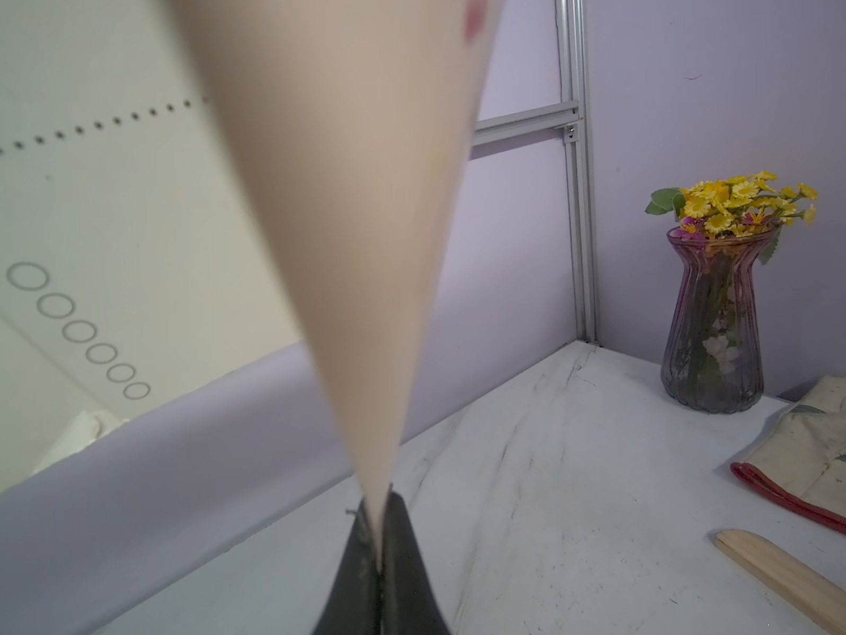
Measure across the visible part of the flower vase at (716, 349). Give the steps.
Physical span ≈ 20.9 cm
Edges: (714, 412), (722, 238)
Apparent span = √((722 − 714)² + (412 − 238)²) = 174 px
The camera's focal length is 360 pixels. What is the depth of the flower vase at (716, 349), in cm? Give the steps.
Distance = focal length × physical span ÷ apparent span = 360 × 20.9 ÷ 174 = 43.2 cm
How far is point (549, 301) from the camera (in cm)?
67.1
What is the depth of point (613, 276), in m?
0.645
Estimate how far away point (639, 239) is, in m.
0.587
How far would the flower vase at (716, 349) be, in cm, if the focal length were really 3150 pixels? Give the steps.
Distance = focal length × physical span ÷ apparent span = 3150 × 20.9 ÷ 174 = 378.4 cm
